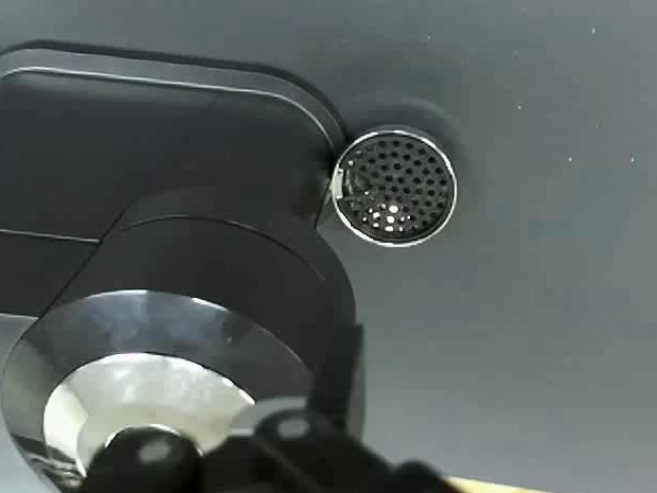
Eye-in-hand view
Is it the round drip tray @ (396, 187) or the coffee machine @ (195, 147) that's closer to the camera?
coffee machine
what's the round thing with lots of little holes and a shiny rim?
a perforated round grate, likely a drip tray
Range to point (509, 19) in cm? Round it.
51
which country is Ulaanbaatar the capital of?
Mongolia
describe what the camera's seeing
A top-down view of an appliance with a shiny rounded end and a small perforated disc beside it, with part of the gripper at the bottom edge.
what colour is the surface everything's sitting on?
The surface is grey.
